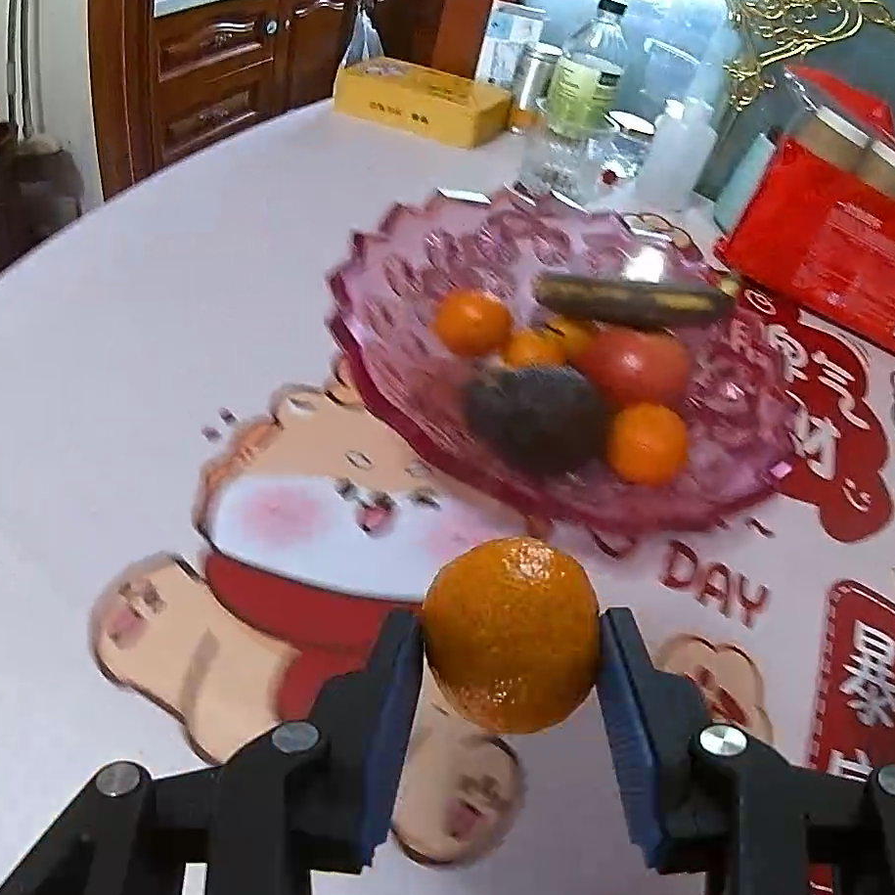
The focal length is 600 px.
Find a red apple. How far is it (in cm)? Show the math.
Position in the image: (630, 365)
Edge pixels: (573, 361), (690, 374)
Size in pixels = √((690 − 573)² + (374 − 361)²) = 118 px
True size ≈ 6.8 cm
Depth = focal length × true size / size in pixels = 600 × 6.8 / 118 = 34.6 cm
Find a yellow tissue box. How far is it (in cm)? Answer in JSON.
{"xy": [445, 109], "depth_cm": 54.6}
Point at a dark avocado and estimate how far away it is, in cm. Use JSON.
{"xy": [543, 418], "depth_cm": 27.4}
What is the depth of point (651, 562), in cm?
32.2
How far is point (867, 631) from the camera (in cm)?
32.9
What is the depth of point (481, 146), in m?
0.58
